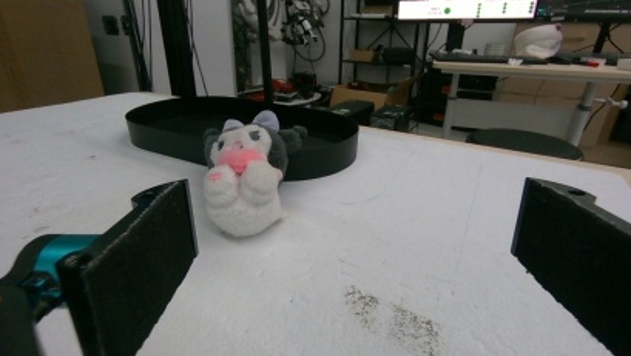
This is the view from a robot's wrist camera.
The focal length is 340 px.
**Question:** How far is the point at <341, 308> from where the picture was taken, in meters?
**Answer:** Approximately 0.172 m.

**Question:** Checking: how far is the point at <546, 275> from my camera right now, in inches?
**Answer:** Approximately 3.2 in.

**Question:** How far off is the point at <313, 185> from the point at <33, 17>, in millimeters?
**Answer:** Approximately 1836 mm.

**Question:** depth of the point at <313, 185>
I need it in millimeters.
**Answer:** Approximately 301 mm.

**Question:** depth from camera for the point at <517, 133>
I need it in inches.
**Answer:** Approximately 43.7 in.

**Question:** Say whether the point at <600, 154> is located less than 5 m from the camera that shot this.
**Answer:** Yes.

